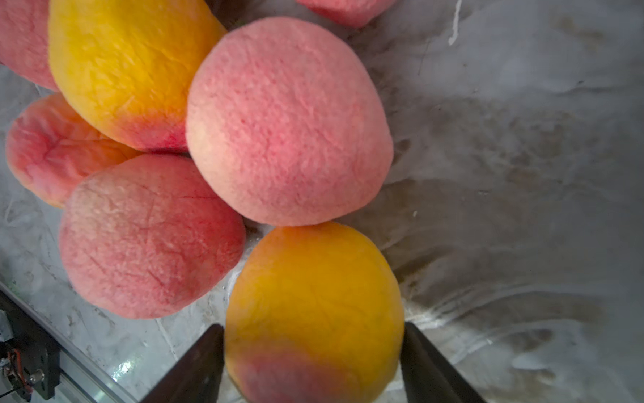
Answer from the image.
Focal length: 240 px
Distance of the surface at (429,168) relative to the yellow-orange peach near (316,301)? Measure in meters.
0.074 meters

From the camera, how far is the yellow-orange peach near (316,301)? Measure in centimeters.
7.7 centimeters

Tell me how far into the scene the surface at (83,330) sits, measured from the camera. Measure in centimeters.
23.4 centimeters

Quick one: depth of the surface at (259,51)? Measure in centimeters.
6.6 centimeters

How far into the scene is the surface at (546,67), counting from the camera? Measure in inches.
3.7 inches

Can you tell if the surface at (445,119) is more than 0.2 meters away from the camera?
No

